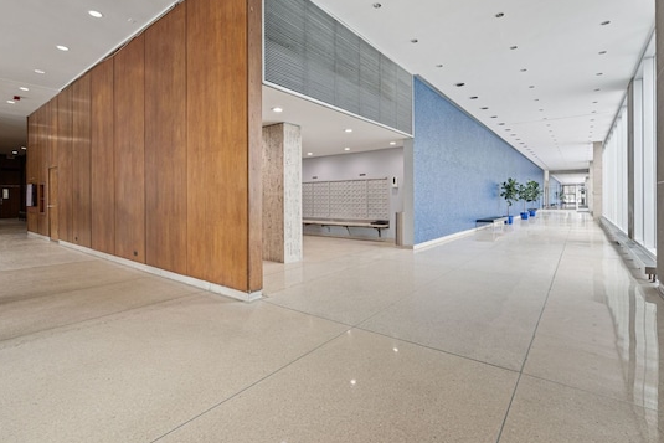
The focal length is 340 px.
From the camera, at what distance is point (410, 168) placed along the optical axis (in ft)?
28.9

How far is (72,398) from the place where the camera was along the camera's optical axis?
2344 millimetres

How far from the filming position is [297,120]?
7.27 m

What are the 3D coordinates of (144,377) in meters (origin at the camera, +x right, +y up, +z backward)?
(-1.37, -1.14, -2.60)

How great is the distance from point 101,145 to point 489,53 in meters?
8.59

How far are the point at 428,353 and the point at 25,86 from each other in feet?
38.1

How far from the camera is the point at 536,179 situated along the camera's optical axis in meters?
29.5

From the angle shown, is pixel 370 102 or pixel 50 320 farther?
pixel 370 102

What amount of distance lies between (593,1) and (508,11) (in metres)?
1.28

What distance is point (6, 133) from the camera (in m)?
15.2

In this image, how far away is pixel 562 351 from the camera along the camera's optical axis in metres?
2.91

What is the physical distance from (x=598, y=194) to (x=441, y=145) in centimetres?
1393

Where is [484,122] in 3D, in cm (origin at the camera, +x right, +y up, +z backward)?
(624, 407, -1375)

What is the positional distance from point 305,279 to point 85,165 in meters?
6.29

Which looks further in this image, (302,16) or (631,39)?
(631,39)

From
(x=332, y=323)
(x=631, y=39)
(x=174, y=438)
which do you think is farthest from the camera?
(x=631, y=39)

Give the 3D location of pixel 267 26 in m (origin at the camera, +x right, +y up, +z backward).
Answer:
(-0.89, 2.69, -4.66)

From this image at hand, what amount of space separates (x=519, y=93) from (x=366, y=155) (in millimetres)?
4946

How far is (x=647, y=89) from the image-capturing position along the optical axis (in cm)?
747

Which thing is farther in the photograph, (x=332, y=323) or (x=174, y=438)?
(x=332, y=323)

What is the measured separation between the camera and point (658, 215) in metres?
4.57

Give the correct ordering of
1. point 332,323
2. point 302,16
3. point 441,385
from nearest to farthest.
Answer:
point 441,385 < point 332,323 < point 302,16

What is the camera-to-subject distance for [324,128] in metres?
7.86
